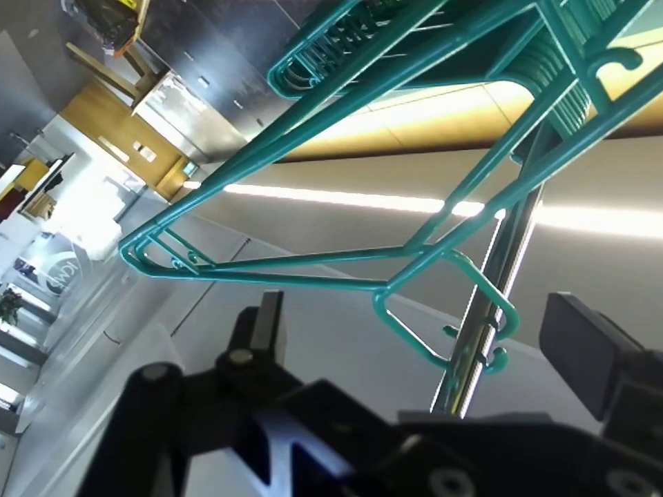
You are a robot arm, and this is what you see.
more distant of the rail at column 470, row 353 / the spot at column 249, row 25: the spot at column 249, row 25
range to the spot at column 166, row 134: 25.0 feet
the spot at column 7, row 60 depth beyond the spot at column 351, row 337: 5.8 feet
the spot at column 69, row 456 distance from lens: 14.6 feet
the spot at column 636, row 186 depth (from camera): 6.2 feet
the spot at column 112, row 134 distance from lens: 24.0 feet
